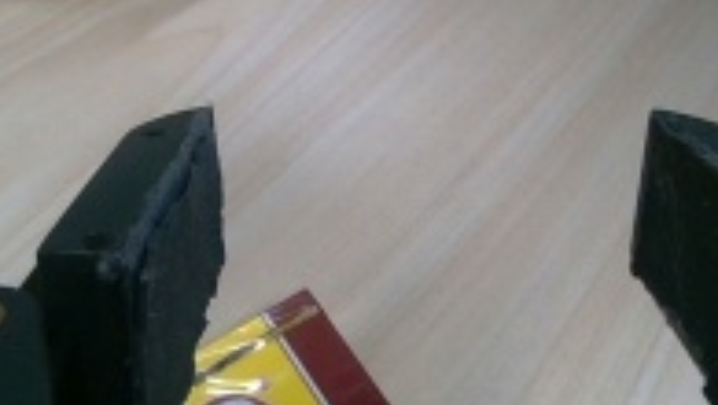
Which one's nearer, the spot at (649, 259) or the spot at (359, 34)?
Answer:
The spot at (649, 259)
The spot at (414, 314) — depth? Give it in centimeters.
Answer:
20.2 cm
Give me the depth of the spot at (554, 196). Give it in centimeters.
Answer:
22.7 cm
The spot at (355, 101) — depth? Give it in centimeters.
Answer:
23.5 cm
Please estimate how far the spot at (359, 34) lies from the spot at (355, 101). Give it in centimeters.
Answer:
2.7 cm
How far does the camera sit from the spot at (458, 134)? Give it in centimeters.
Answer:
23.4 cm
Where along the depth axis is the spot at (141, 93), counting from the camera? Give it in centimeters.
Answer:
22.4 cm
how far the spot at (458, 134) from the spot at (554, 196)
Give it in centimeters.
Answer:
3.3 cm
